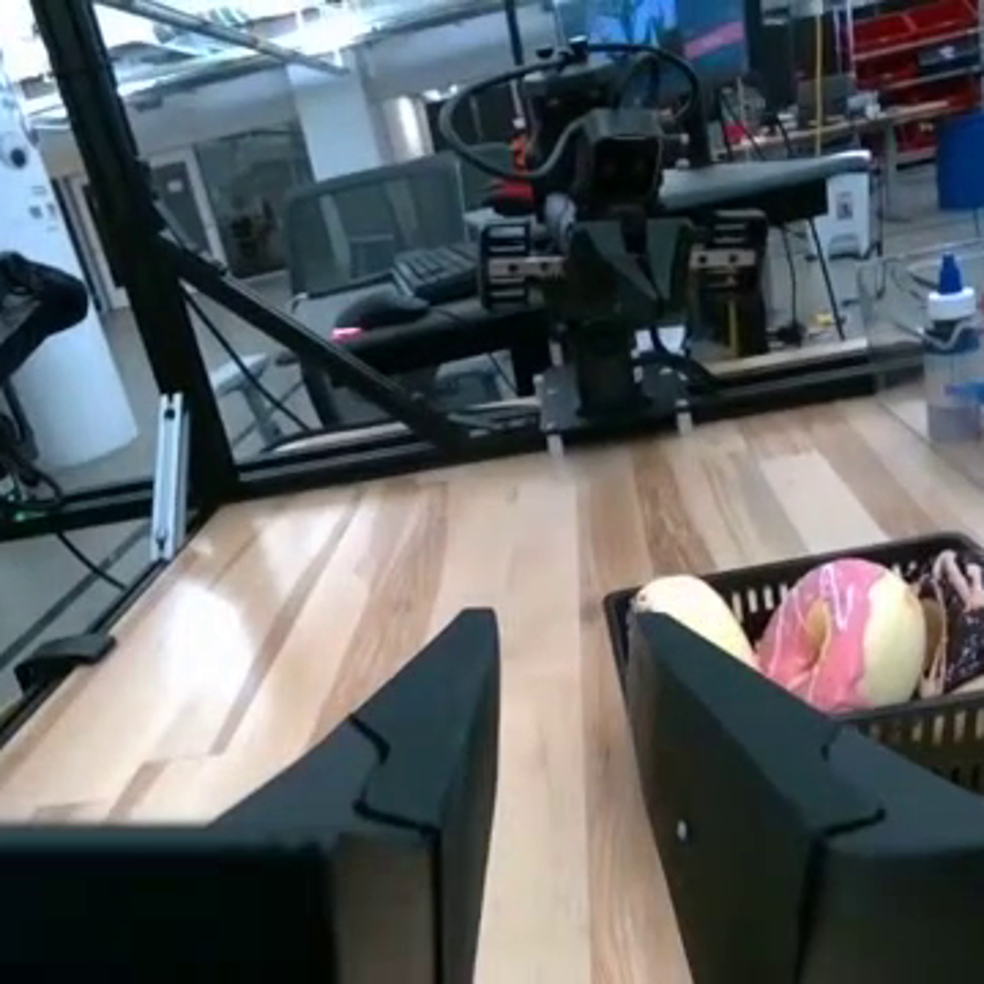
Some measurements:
Question: Would the gripper still be short of the pink-frosted doughnut at (843,643) after advancing 44 centimetres in the direction it points? Reply YES or NO.
Answer: NO

Question: So is the pink-frosted doughnut at (843,643) left of the fingers, or right of them?
Answer: To bring the tool in line with the pink-frosted doughnut at (843,643), nudge it right.

